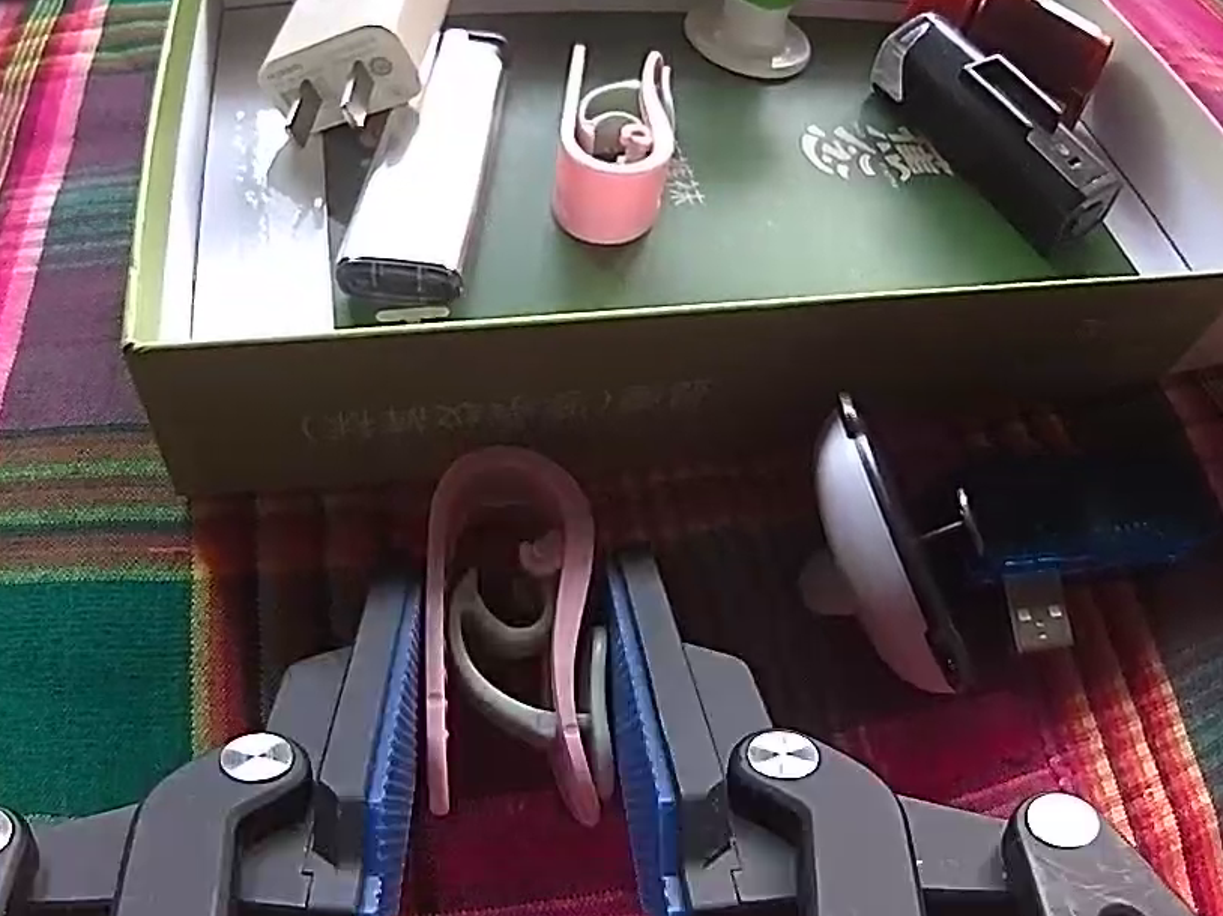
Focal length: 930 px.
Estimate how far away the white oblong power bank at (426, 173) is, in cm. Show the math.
Real size ≈ 2.1 cm
Opposite edges: (381, 162), (485, 188)
Size in the image = sqrt((485 - 381)^2 + (188 - 162)^2) = 107 px
Depth = focal length * real size / size in the image = 930 * 2.1 / 107 = 18.3 cm
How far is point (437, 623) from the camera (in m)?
0.115
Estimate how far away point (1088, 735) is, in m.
0.121
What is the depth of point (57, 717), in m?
0.114
